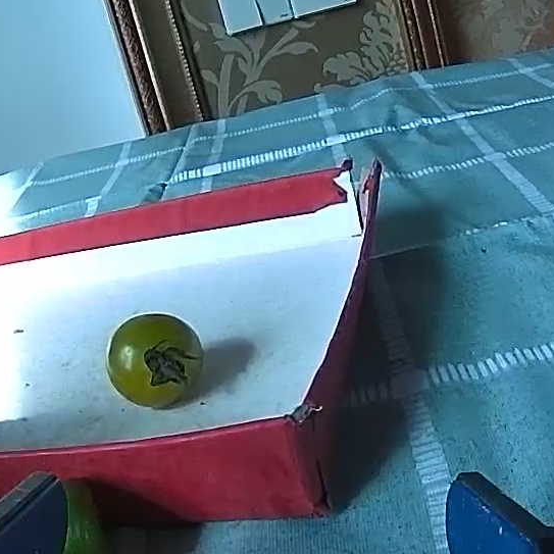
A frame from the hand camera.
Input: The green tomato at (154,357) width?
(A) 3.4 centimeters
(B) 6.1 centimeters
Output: (A)
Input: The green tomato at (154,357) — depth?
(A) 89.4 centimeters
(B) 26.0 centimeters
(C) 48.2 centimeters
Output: (B)
